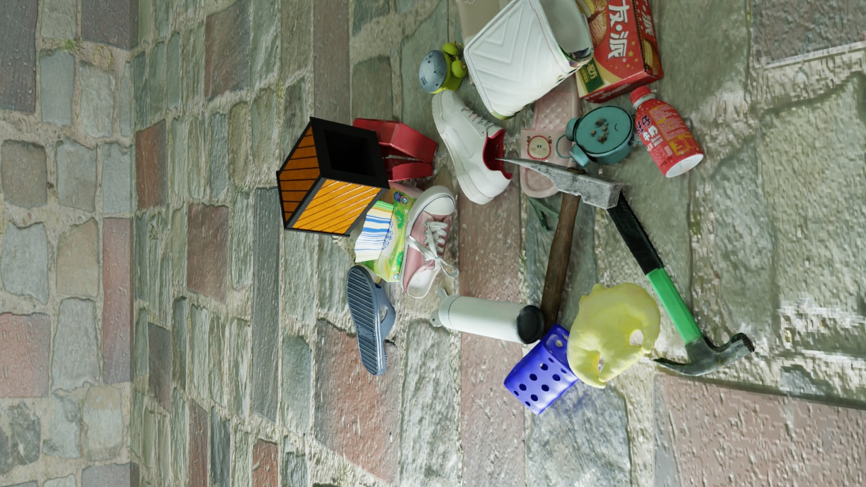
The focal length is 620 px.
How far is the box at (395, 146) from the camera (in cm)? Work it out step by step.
Opposite edges: (354, 119), (432, 174)
Physical size across the line of sight ≈ 19.7 cm
Size in pixels = √((432 − 354)² + (174 − 119)²) = 95 px
Depth = focal length × physical size / size in pixels = 620 × 19.7 / 95 = 128.6 cm
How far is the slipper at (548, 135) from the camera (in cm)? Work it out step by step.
Opposite edges: (563, 81), (544, 198)
Physical size across the line of sight ≈ 19.8 cm
Size in pixels = √((563 − 544)² + (198 − 81)²) = 119 px
Depth = focal length × physical size / size in pixels = 620 × 19.8 / 119 = 103.2 cm
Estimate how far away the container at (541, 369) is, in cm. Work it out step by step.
Opposite edges: (569, 333), (511, 393)
Physical size across the line of sight ≈ 13.7 cm
Size in pixels = √((569 − 511)² + (393 − 333)²) = 83 px
Depth = focal length × physical size / size in pixels = 620 × 13.7 / 83 = 102.3 cm
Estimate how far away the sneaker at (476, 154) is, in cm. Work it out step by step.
Opposite edges: (446, 89), (490, 201)
Physical size across the line of sight ≈ 22.1 cm
Size in pixels = √((490 − 446)² + (201 − 89)²) = 120 px
Depth = focal length × physical size / size in pixels = 620 × 22.1 / 120 = 114.2 cm
